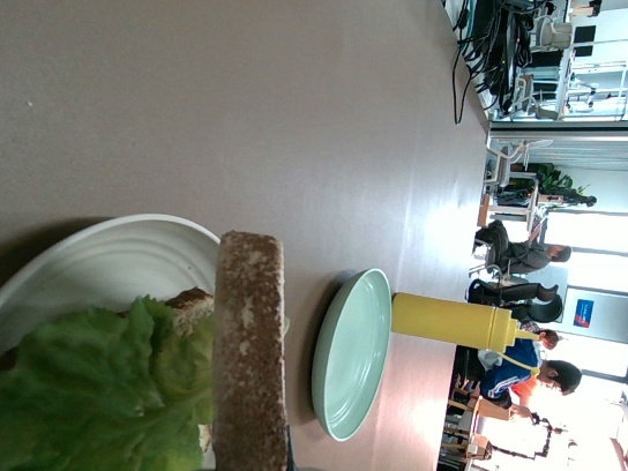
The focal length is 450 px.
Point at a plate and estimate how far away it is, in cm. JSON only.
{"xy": [351, 349], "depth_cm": 54.8}
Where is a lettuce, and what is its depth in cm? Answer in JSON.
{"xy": [103, 403], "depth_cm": 19.9}
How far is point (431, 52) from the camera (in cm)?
68.7
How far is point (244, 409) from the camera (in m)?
0.115
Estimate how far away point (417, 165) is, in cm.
71.2
